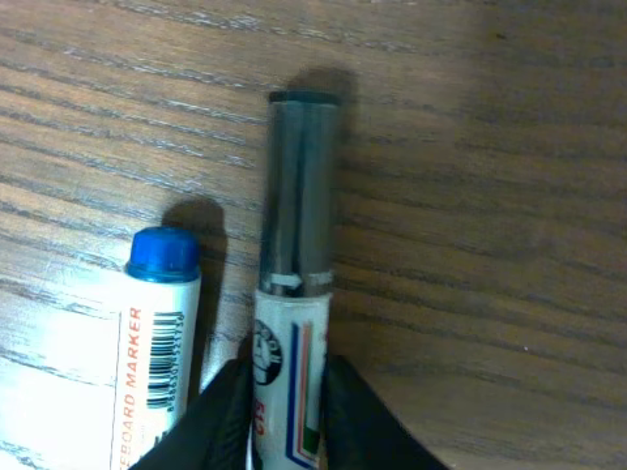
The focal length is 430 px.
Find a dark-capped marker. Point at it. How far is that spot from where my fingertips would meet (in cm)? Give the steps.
Where the fingertips would meet: pixel (282, 388), depth ≈ 9.5 cm
Dark-capped marker: pixel (297, 196), depth ≈ 8.0 cm
Forward = object depth − fingertip depth = 8.0 − 9.5 = -1.5 cm
Right of the fingertips ≈ 0.3 cm
Down from the fingertips ≈ -4.2 cm
Distance = √(forward² + right² + down²) = √((-1.5)² + 0.3² + (-4.2)²) = 4.5 cm
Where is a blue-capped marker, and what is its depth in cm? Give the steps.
Location: (160, 341)
Edge pixels: (118, 345), (192, 353)
Size in the image = √((192 − 118)² + (353 − 345)²) = 74 px
Actual size ≈ 1.5 cm
Distance = focal length × actual size / size in the image = 430 × 1.5 / 74 = 8.7 cm
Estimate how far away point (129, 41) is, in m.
0.089
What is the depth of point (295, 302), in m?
0.080
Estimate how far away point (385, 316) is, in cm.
9.5
